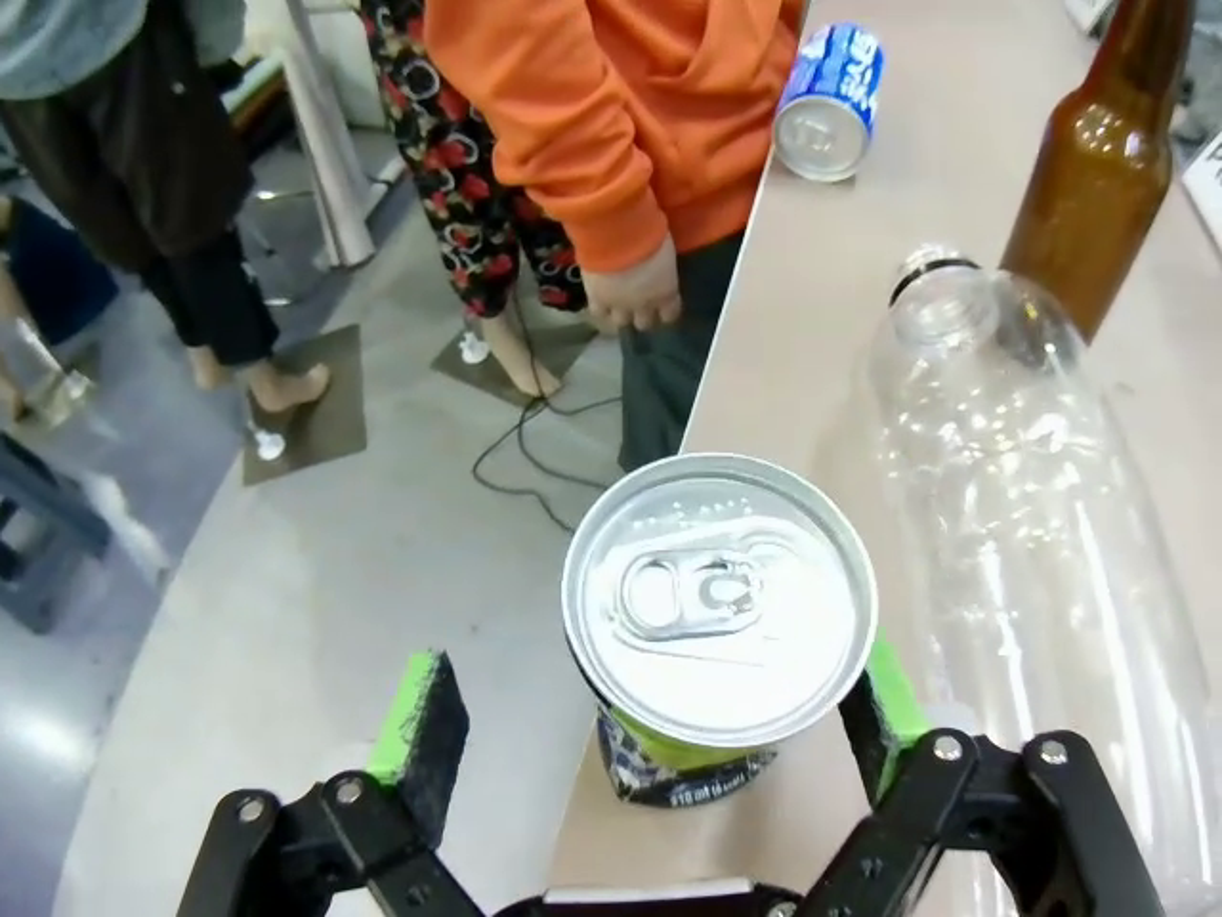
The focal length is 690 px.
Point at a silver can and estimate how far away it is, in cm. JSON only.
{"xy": [720, 595], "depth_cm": 10.9}
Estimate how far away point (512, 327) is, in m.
1.317
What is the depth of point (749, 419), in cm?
25.9
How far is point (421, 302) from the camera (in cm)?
157.7
